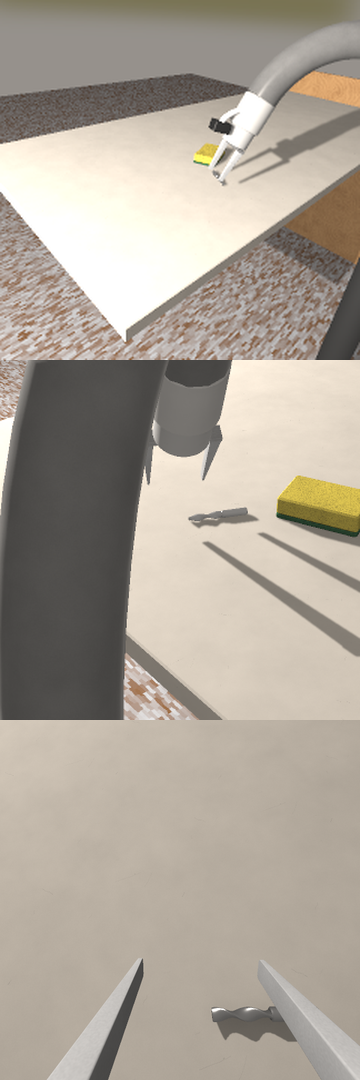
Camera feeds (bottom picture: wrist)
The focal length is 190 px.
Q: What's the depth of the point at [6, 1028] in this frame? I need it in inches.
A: 5.4 in
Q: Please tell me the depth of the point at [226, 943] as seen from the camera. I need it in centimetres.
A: 14.6 cm
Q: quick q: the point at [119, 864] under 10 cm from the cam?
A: No
